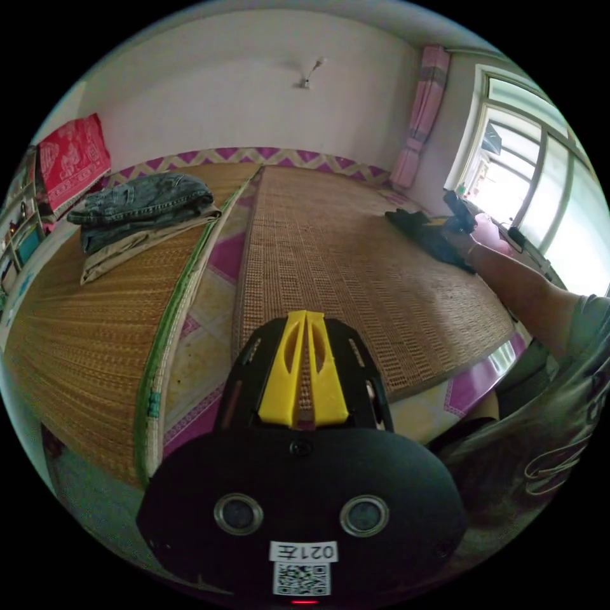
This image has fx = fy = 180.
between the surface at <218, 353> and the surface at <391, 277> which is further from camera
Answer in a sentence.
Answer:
The surface at <391, 277> is further.
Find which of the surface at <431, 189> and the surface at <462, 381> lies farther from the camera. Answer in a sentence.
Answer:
The surface at <431, 189> is the farther one.
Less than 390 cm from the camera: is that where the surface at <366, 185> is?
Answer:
Yes.
